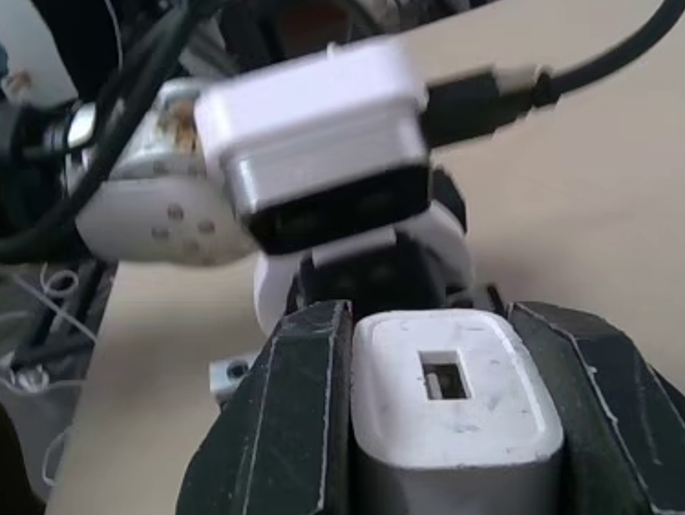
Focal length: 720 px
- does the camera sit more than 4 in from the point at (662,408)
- No.
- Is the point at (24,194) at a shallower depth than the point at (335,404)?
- No.
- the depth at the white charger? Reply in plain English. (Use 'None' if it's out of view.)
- Seen from the camera, the white charger lies at a depth of 2.8 in.
